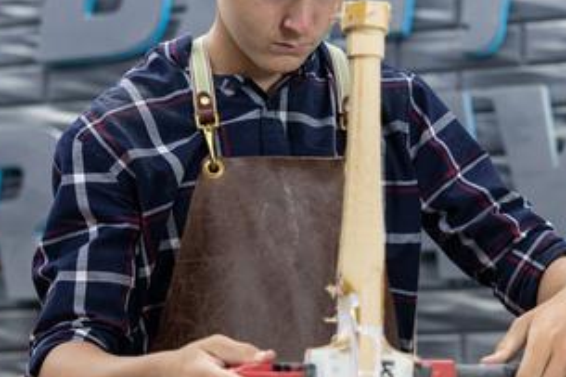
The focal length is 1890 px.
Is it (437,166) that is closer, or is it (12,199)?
(437,166)

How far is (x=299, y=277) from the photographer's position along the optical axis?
175 centimetres

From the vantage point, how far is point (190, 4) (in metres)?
4.62

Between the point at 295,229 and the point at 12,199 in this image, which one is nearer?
the point at 295,229

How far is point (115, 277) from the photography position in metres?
1.69

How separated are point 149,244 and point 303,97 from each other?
0.21 meters

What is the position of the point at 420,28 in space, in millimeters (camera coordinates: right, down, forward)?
(323, -376, 4451)

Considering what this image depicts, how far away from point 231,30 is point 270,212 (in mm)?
175

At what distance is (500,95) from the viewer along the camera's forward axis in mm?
4330

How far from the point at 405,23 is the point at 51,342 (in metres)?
2.87

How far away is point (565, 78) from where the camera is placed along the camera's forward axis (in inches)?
170

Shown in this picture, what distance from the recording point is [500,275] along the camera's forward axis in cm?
181

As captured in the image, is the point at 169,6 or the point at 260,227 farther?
the point at 169,6

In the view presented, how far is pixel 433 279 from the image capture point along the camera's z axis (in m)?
4.37

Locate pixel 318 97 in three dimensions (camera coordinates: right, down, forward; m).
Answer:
(0.03, -0.09, 1.86)

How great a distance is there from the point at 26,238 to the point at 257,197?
2.95m

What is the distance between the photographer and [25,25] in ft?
15.9

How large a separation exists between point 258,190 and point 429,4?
274 cm

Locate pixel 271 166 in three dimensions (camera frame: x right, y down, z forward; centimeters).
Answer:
(-1, -2, 179)

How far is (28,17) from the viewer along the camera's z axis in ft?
15.9

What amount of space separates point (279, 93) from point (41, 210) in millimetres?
2932
